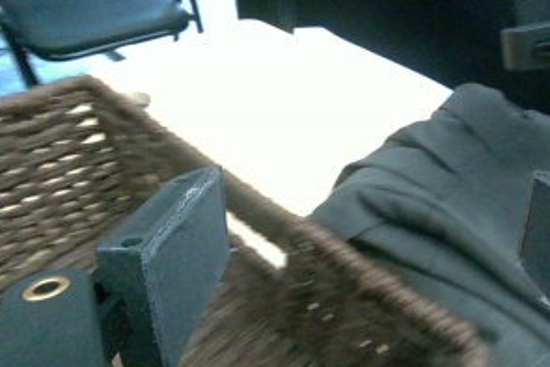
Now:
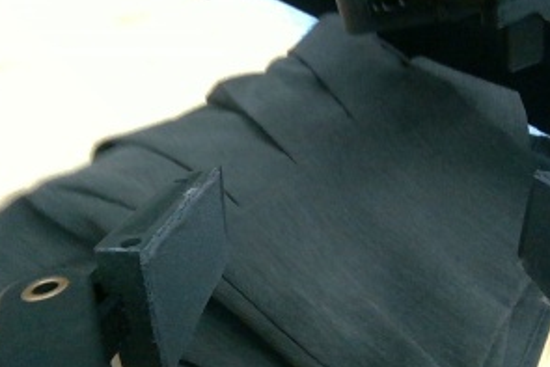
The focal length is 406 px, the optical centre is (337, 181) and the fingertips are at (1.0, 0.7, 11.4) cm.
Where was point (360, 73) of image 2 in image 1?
[494, 122]
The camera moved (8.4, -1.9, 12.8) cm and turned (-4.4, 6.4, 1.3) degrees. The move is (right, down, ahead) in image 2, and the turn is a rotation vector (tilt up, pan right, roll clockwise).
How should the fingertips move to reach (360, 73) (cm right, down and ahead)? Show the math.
In image 1: (494, 122)
Lens distortion: small
With the camera's turn undone = (494, 122) rotated by (4.4, -6.4, -1.3) degrees = (444, 89)
Shift in x = 444 - 360 = 84 px
Pixels from centre = 444 - 337 = 107 px
Depth = (focal length · move right - pixels from centre · move ahead) / shift = (406 · 8.4 - 107 · 12.8) / 84 = (3410.4 - 1369.6) / 84 = 2040.8 / 84 = 24.3 cm
Right of the camera = (x - centre x) · depth / focal length = (360 - 337) · 24.3 / 406 = 1.4 cm
Down from the camera = (y - centre y) · depth / focal length = (73 - 181) · 24.3 / 406 = -6.5 cm
From the fingertips = (right, down, depth) - fingertips = (1.4, -6.5, 24.3) - (1.0, 0.7, 11.4) = (0.4, -7.2, 12.9) cm
Is that point where the fingertips would close? no
